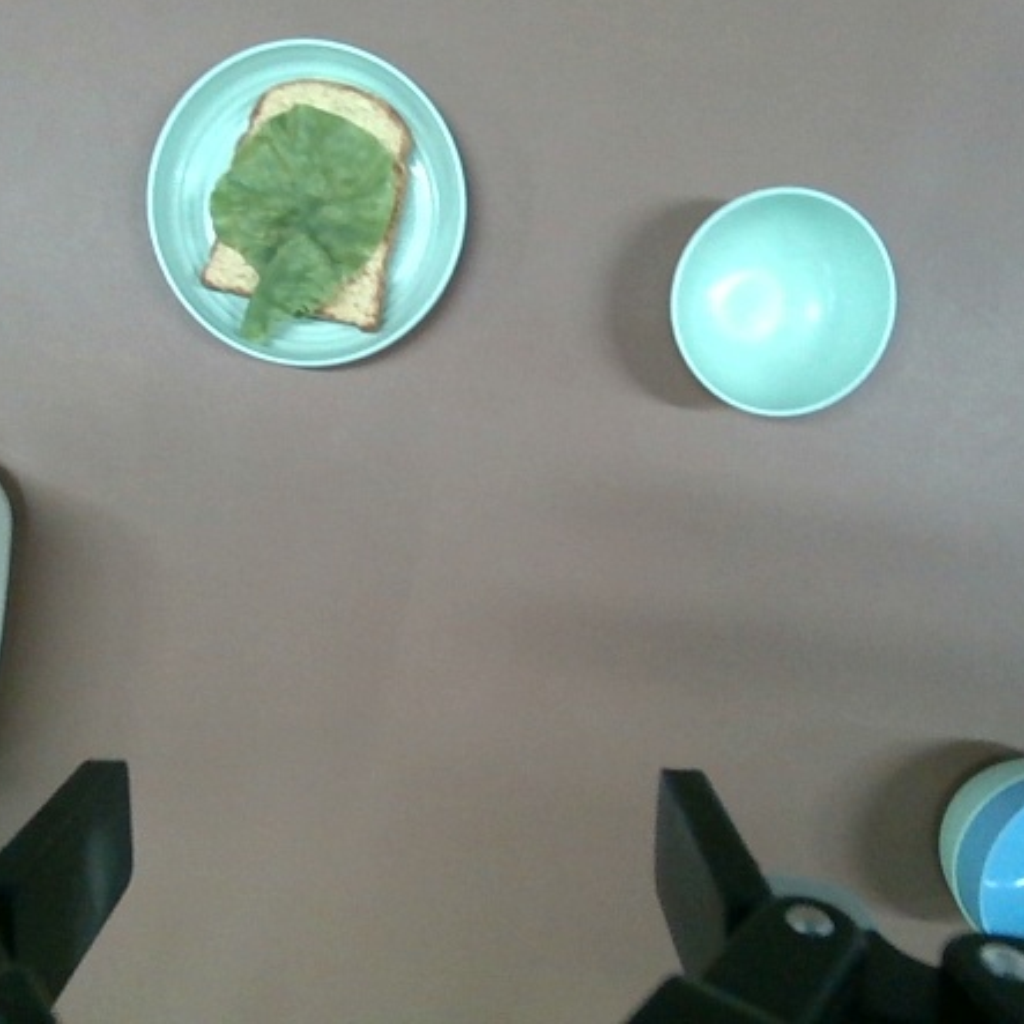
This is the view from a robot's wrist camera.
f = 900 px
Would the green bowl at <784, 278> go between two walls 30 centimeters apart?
yep
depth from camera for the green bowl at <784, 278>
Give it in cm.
~57.2 centimeters
